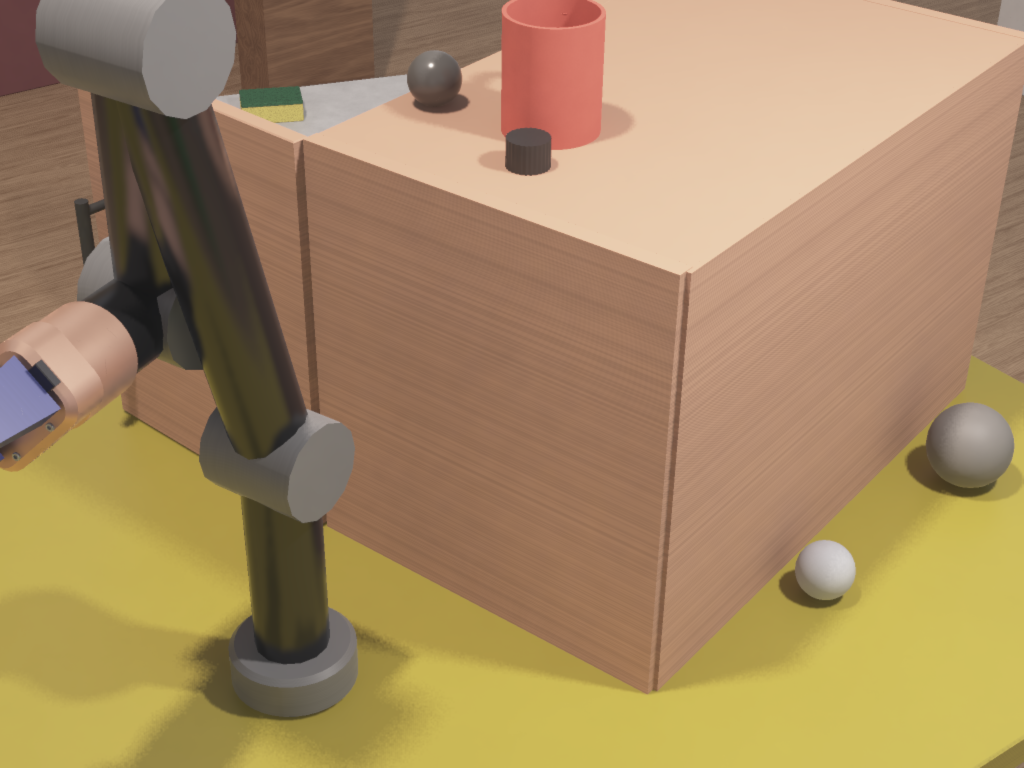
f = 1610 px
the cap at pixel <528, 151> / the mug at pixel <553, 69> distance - 6cm.
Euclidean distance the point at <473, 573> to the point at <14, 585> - 35cm.
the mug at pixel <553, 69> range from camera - 107cm.
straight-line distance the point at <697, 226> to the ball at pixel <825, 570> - 32cm.
